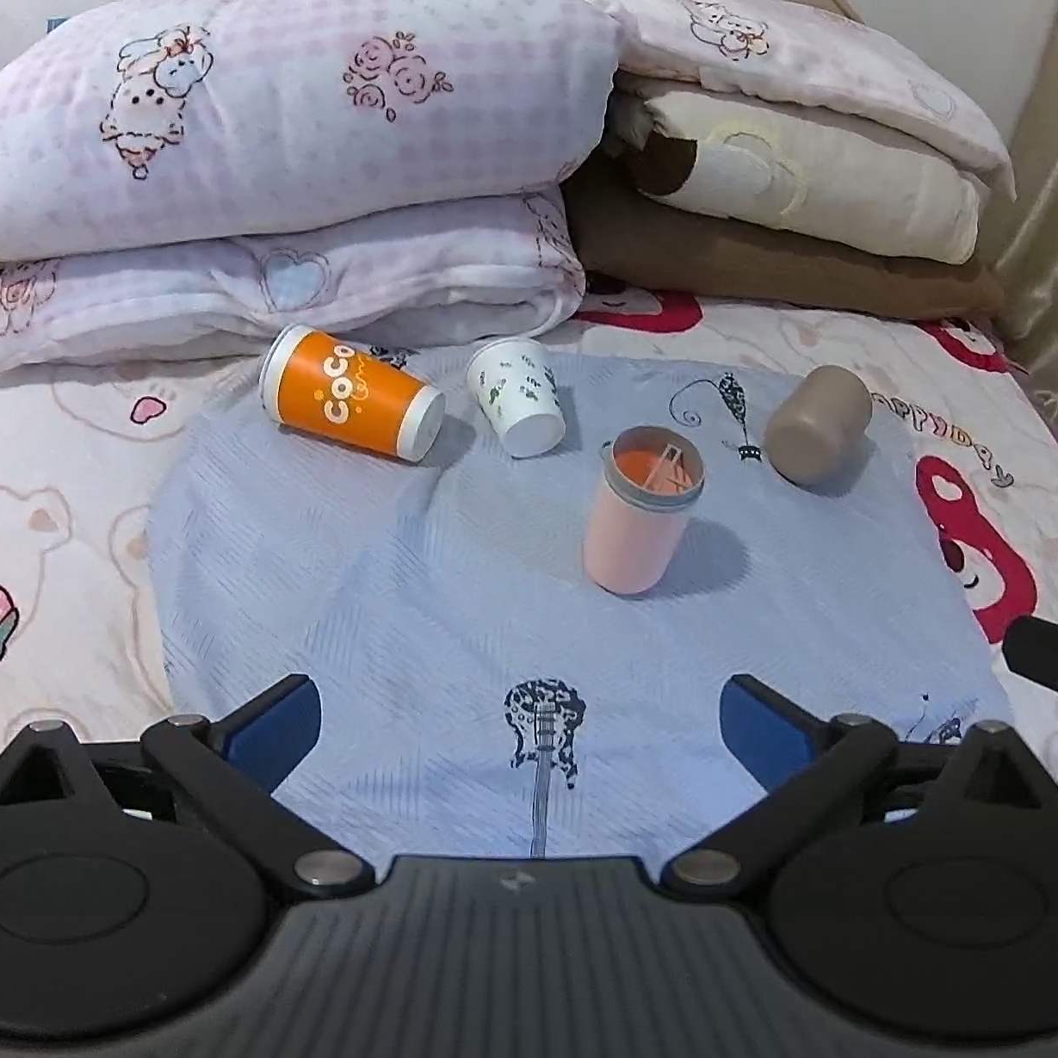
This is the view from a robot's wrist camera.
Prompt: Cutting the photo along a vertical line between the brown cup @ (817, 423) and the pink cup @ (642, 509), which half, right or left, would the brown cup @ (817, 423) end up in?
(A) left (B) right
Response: (B)

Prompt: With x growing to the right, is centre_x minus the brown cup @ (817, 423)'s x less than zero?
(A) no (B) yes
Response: (B)

